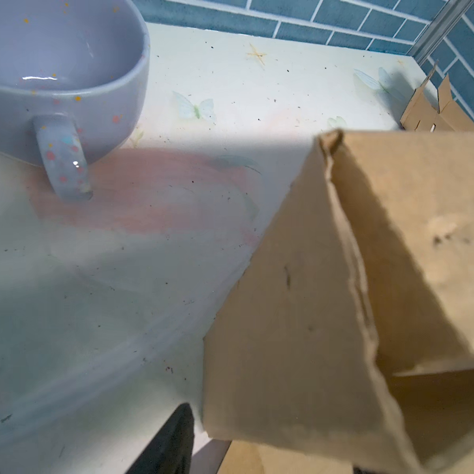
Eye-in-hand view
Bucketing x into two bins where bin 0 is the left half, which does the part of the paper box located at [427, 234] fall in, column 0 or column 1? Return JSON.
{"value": "column 1"}

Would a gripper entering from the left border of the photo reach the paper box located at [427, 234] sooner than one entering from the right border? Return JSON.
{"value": "no"}

